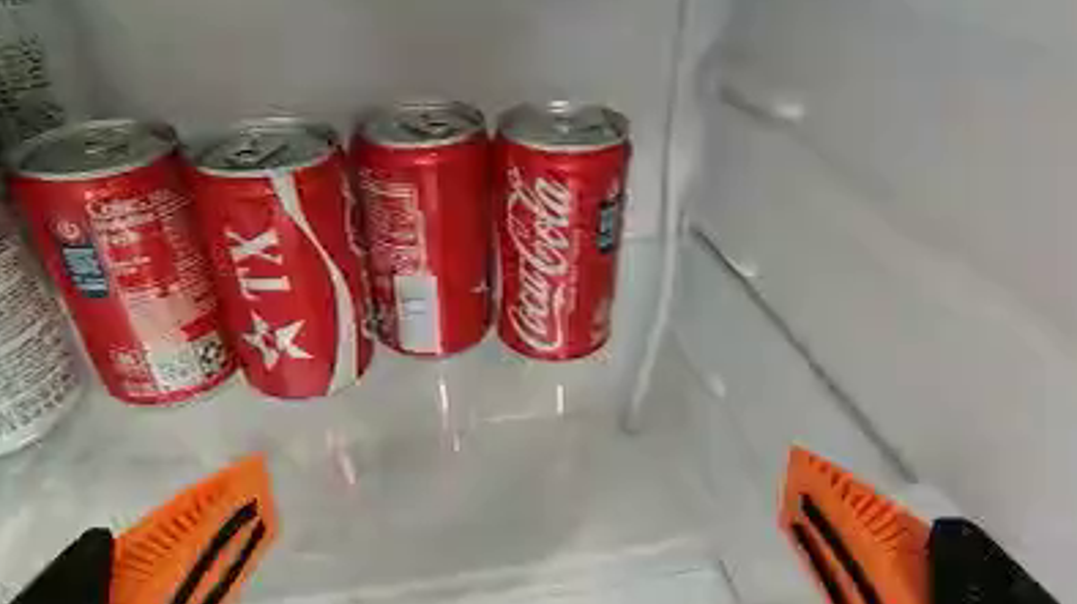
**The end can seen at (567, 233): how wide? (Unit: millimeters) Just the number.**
52

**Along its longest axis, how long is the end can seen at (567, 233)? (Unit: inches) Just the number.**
4.5

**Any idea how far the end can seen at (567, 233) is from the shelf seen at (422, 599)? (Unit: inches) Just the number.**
10.0

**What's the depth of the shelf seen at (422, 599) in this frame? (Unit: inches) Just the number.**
15.4

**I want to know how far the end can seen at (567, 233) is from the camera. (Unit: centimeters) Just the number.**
26.1

